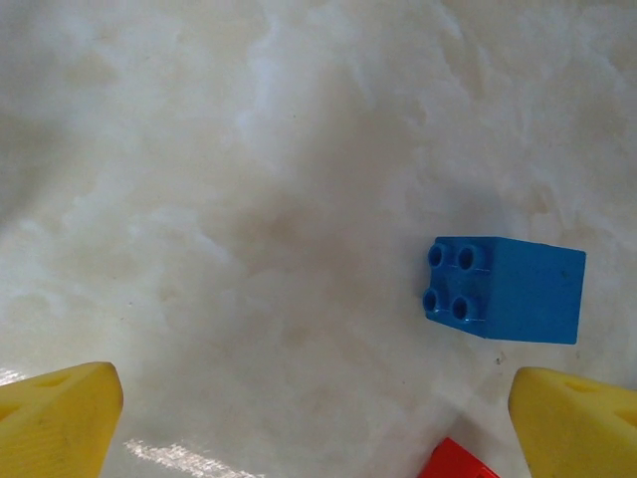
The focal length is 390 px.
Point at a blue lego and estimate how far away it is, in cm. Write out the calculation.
Location: (496, 288)
Endpoints: (497, 339), (509, 239)
Apparent size = √((509 − 497)² + (339 − 239)²) = 101 px
True size ≈ 3.1 cm
Depth = focal length × true size ÷ apparent size = 390 × 3.1 ÷ 101 = 12.0 cm
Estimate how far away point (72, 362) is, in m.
0.113
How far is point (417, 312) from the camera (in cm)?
14.7
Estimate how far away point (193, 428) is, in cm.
12.3
